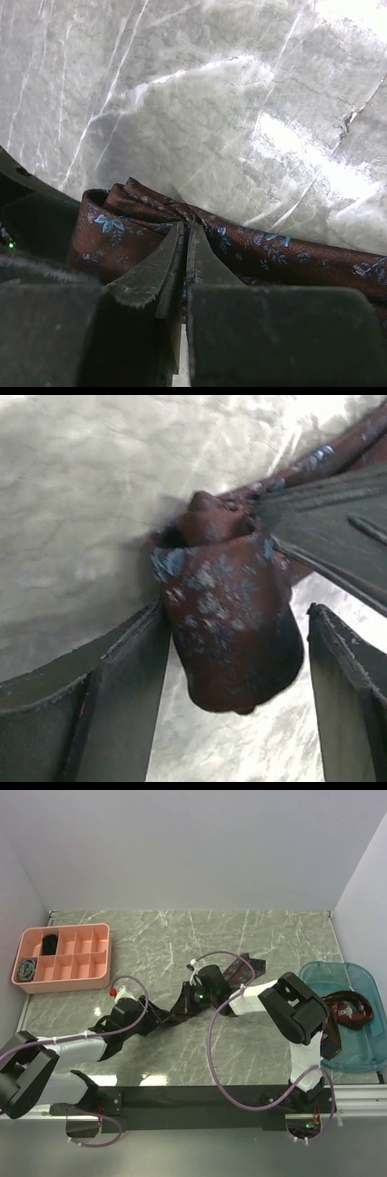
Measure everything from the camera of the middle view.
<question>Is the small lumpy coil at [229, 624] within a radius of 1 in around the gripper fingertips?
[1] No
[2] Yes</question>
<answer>2</answer>
